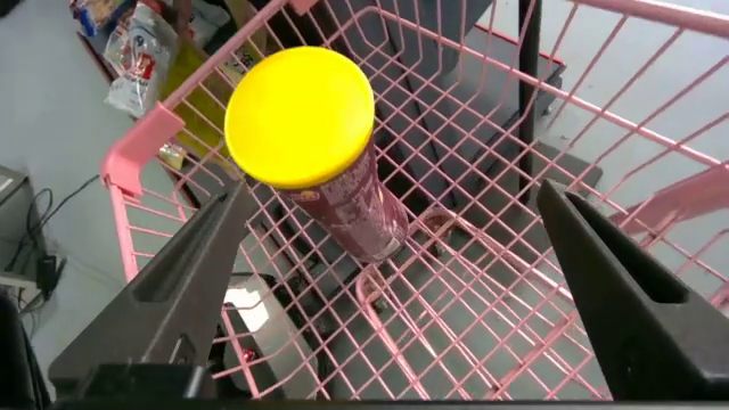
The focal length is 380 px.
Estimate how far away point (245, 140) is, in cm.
16.8
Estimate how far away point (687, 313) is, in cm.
7.2
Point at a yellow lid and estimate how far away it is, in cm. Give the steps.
Position in the image: (300, 114)
Edges: (246, 171), (353, 64)
Size in pixels = sqrt((353 - 246)^2 + (171 - 64)^2) = 151 px
Actual size ≈ 6.9 cm
Distance = focal length * actual size / size in pixels = 380 * 6.9 / 151 = 17.4 cm
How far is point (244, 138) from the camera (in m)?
0.168
